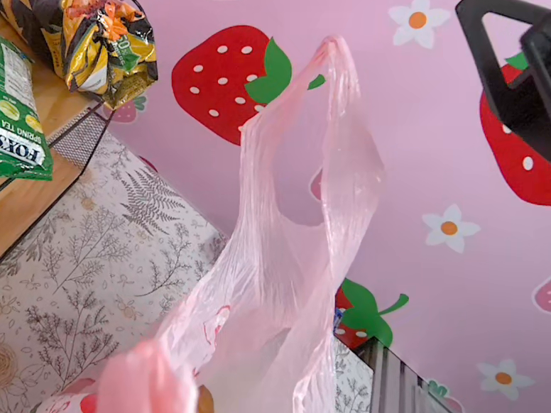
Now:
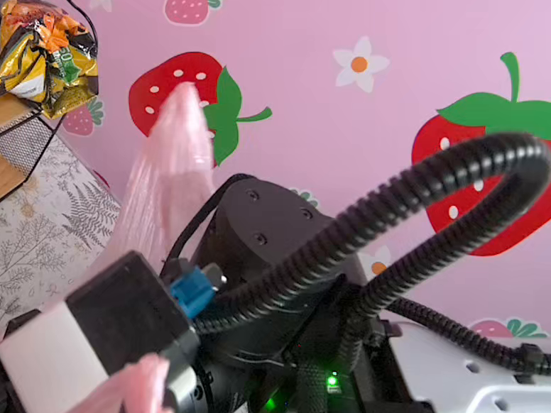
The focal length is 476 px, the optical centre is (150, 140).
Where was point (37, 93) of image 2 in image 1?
[101, 85]
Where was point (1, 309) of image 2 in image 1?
[79, 304]
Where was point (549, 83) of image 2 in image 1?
out of view
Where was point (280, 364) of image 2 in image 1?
moved
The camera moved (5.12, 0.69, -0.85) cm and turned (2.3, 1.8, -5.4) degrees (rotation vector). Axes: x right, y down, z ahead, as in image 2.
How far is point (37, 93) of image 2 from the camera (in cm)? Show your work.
In image 1: (101, 85)
Lens distortion: small
Without the rotation = (101, 85) rotated by (-2.3, -1.8, 5.4) degrees = (91, 99)
Shift in x = 91 - 37 = 54 px
Pixels from centre = 91 - 150 = -59 px
Depth = (focal length * move right - pixels from centre * move ahead) / shift = (476 * 5.12 - (-59) * (-0.85)) / 54 = (2437.12 - 50.15) / 54 = 2386.97 / 54 = 44.2 cm
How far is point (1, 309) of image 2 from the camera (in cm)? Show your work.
In image 1: (79, 304)
Lens distortion: small, but non-square pixels can throw off triangulation
Depth by eye ~ 50.8 cm
